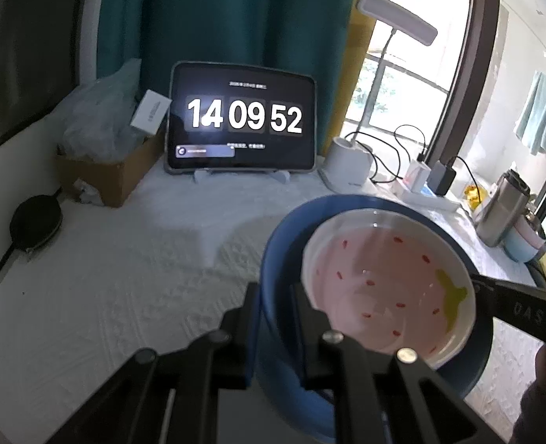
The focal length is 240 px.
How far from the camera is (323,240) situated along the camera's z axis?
15.7cm

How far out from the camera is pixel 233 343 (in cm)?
7.4

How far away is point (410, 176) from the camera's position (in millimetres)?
422

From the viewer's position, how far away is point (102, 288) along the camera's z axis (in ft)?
0.605

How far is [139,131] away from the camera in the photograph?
25.4 centimetres

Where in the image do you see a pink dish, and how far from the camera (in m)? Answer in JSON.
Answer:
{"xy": [387, 284], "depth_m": 0.175}

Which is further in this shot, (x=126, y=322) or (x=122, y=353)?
(x=126, y=322)

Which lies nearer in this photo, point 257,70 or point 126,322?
point 126,322

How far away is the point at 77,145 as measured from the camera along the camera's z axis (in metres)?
0.208

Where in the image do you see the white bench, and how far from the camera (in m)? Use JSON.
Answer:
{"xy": [119, 292], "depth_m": 0.188}

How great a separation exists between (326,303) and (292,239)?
52mm

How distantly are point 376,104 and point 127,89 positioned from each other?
2.033 meters

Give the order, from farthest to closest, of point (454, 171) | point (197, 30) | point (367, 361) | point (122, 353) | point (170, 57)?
point (454, 171), point (170, 57), point (197, 30), point (122, 353), point (367, 361)

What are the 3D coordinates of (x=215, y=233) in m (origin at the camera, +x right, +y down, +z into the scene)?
(-0.066, 0.013, 0.271)

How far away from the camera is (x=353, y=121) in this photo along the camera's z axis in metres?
1.861

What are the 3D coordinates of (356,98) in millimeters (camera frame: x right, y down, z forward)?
(684, -1032, 1735)

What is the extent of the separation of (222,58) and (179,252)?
0.327m

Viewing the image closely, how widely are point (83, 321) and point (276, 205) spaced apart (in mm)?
276

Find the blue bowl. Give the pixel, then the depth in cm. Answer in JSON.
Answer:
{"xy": [277, 260], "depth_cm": 13.7}

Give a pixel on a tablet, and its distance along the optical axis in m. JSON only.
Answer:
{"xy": [243, 121], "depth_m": 0.354}

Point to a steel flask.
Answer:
[503, 209]

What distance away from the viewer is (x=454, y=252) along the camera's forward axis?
13.9cm

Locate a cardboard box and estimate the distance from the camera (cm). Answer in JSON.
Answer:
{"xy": [107, 174], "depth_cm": 23.7}
